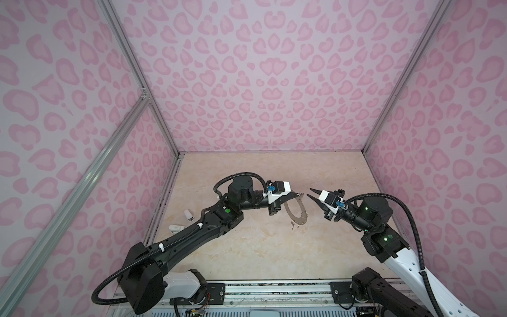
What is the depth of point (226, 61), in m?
0.874
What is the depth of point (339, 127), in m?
1.143
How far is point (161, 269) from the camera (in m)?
0.406
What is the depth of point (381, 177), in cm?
113.3
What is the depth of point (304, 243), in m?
0.875
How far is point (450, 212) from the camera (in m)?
0.733
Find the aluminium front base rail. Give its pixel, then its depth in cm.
(298, 293), 76.3 cm
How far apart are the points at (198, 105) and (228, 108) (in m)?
0.155
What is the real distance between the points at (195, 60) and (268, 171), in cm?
65.4
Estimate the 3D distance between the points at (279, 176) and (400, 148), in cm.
61.8
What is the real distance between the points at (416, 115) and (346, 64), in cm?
38.6
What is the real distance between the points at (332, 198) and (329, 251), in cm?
44.5
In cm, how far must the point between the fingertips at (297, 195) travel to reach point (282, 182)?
12.3
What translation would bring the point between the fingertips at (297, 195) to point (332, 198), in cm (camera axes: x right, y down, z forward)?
7.0, -0.8, -12.6
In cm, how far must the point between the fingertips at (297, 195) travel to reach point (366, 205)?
20.8
